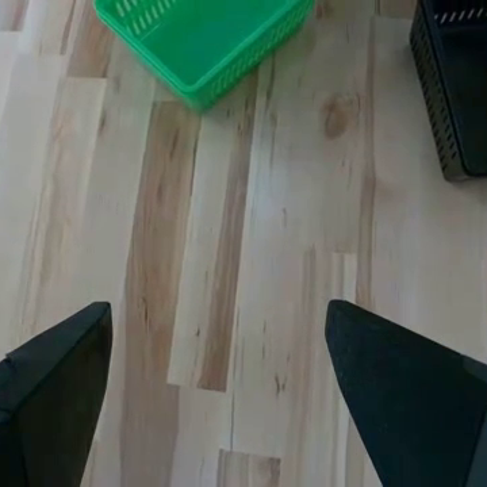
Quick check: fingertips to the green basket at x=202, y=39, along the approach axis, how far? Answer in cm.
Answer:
32.6 cm.
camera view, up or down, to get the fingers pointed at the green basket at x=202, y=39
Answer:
Up.
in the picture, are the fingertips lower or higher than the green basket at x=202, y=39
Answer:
Lower.
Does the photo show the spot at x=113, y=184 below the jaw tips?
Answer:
No.
